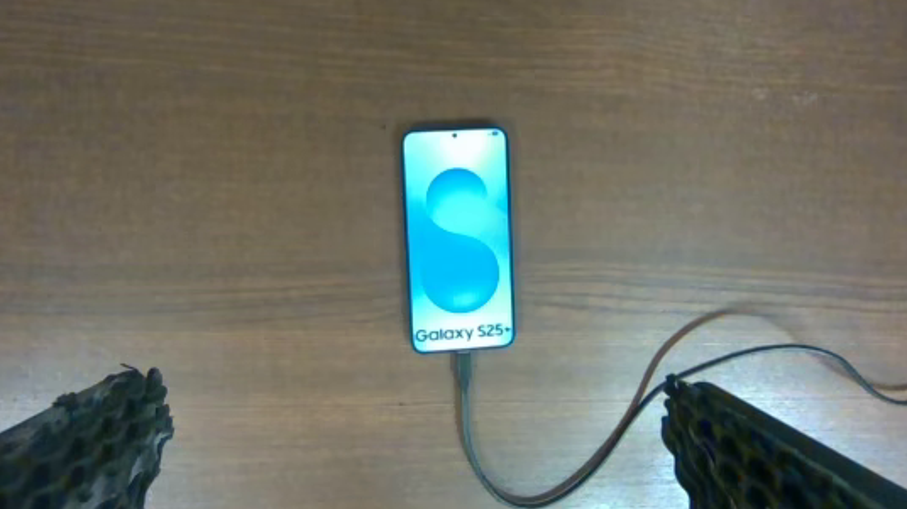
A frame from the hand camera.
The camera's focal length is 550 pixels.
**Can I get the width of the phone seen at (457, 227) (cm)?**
about 7.3 cm

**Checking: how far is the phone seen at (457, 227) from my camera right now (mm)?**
about 389 mm

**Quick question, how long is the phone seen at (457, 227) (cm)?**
about 15.8 cm

